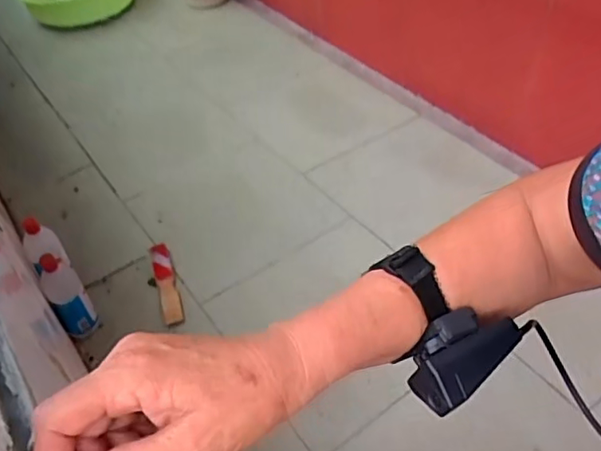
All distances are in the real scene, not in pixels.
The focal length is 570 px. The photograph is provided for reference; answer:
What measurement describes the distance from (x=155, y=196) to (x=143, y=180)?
0.079 metres

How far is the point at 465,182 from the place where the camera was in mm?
1430

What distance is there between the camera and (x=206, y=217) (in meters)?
1.341

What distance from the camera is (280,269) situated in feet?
4.121

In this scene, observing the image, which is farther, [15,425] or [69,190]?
[69,190]

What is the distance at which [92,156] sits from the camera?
1.526 m

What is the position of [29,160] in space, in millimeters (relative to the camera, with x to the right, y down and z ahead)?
(-717, -172, 1498)

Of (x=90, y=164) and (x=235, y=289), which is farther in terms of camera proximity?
(x=90, y=164)

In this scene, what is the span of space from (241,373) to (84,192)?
1293 mm

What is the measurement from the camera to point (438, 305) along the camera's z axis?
0.341 meters

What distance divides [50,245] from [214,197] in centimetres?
39.9

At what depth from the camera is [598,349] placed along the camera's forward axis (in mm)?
989

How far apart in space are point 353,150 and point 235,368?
1297 millimetres

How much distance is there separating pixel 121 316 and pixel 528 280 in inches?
35.00

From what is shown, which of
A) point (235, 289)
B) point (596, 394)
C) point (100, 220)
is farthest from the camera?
point (100, 220)

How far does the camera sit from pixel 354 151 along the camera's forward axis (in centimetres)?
153.7

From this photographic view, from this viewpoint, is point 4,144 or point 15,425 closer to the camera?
point 15,425

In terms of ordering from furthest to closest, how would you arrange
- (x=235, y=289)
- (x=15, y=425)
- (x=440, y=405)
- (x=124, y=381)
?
1. (x=235, y=289)
2. (x=15, y=425)
3. (x=440, y=405)
4. (x=124, y=381)

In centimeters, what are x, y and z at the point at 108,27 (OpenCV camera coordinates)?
(-69.4, -71.7, 205.2)

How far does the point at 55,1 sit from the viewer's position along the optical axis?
2.012 metres

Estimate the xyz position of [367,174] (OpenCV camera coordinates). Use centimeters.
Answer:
(17.1, -13.0, 145.9)

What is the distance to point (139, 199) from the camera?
1404 millimetres

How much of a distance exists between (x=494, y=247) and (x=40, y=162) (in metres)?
1.409
